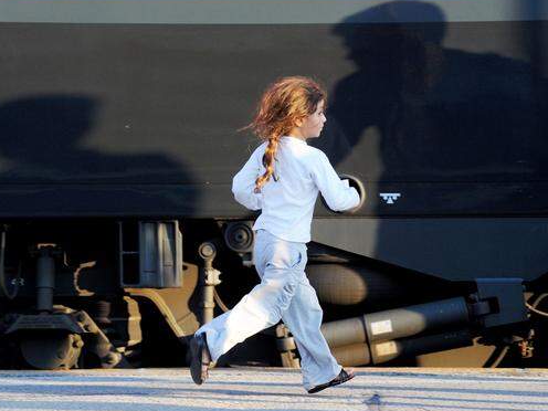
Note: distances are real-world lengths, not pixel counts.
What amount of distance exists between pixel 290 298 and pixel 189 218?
2.91 metres

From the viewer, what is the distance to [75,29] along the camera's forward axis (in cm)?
1185

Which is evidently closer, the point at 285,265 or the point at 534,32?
the point at 285,265

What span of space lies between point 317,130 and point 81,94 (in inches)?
110

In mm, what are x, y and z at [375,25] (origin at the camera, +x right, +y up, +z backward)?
(528, 937, -11855)

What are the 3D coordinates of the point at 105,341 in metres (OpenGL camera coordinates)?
(-0.94, -0.76, -12.69)

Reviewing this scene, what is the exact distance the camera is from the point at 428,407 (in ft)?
29.7

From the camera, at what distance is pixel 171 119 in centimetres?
1186

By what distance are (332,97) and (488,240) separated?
111cm

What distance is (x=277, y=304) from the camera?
9.03 metres

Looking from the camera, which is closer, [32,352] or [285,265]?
[285,265]

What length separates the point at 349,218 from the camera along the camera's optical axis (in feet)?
39.0

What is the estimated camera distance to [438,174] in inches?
467

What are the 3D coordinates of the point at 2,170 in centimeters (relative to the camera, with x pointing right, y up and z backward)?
(-142, 18, -1185)

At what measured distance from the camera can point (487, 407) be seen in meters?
9.05

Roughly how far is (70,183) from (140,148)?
413mm

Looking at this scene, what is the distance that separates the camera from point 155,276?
39.5 ft

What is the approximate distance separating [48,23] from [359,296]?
225cm

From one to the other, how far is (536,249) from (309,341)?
2.97 metres

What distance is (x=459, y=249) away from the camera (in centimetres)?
1185
